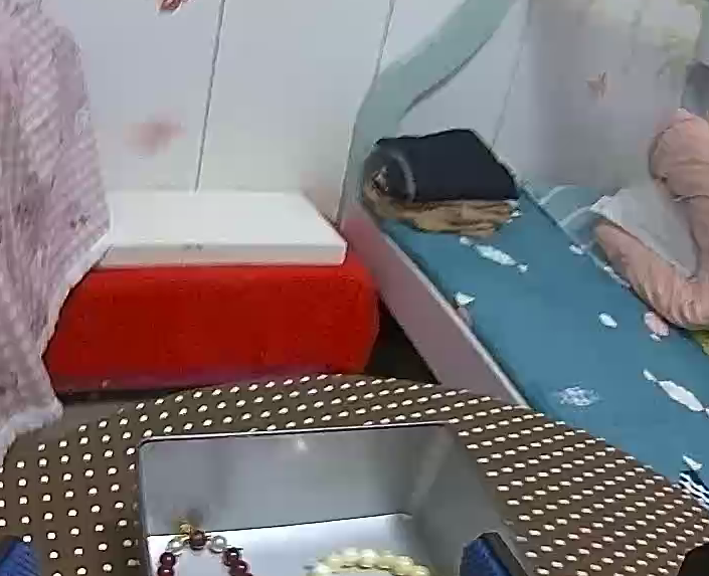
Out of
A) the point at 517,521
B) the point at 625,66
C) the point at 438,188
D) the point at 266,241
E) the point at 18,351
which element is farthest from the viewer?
the point at 625,66

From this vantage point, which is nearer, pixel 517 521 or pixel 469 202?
pixel 517 521

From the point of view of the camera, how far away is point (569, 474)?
37.7 cm

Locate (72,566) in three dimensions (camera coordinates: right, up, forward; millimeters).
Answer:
(-125, -124, 239)

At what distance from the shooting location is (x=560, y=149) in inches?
71.83

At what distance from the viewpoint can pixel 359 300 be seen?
1396mm

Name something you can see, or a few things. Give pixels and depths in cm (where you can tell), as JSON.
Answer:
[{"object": "pale yellow bead bracelet", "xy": [378, 575]}, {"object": "open rectangular silver metal tin", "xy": [303, 480], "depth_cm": 27.8}]

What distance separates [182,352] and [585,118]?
1387 mm

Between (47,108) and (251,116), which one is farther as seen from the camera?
(251,116)

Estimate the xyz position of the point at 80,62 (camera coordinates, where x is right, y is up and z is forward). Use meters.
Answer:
(-0.545, 0.490, 1.153)

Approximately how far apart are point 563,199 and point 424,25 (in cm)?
64.4

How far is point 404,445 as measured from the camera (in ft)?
0.944

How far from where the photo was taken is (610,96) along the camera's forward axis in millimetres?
1791

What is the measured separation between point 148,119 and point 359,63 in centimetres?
53.1

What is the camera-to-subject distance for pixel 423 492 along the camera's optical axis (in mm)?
304

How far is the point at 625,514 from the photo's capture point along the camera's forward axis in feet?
1.162

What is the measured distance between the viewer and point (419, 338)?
4.277 feet

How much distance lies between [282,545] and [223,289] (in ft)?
3.251
